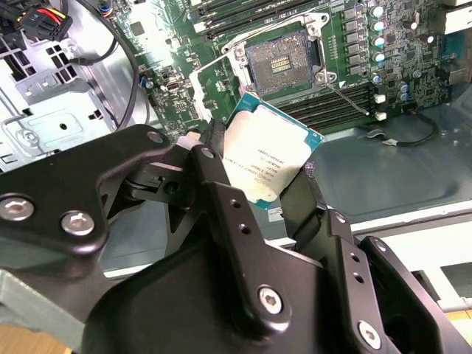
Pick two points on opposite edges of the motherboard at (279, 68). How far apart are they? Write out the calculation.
Real size: about 30.0 cm
Edges: (140, 68), (453, 68)
Size in the image = 453 - 140 = 313 px
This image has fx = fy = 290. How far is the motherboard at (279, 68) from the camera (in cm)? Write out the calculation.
Distance from the camera = focal length * real size / size in the image = 290 * 30.0 / 313 = 27.8 cm
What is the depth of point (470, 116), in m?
0.238
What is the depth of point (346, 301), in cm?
7.4
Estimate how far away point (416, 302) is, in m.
0.089
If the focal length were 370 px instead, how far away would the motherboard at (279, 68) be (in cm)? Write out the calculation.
Distance from the camera = focal length * real size / size in the image = 370 * 30.0 / 313 = 35.5 cm
